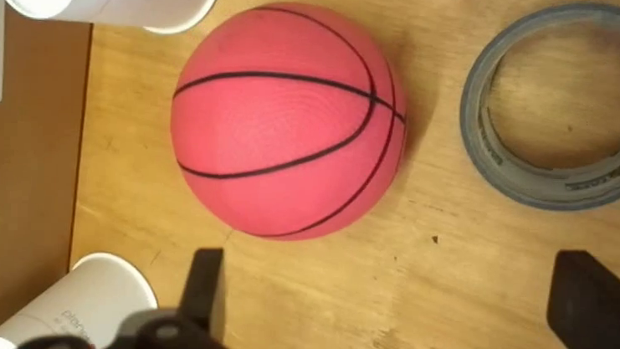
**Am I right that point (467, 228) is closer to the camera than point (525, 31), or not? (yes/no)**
no

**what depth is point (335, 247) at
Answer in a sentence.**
The z-distance from the camera to point (335, 247) is 392 mm.

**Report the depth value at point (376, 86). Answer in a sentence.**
Point (376, 86) sits 269 mm from the camera.

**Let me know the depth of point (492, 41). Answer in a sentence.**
The estimated depth of point (492, 41) from the camera is 316 mm.

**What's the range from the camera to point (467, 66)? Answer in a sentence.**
Point (467, 66) sits 332 mm from the camera.

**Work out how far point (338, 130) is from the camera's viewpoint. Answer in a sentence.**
Relative to the camera, point (338, 130) sits at a depth of 259 mm.

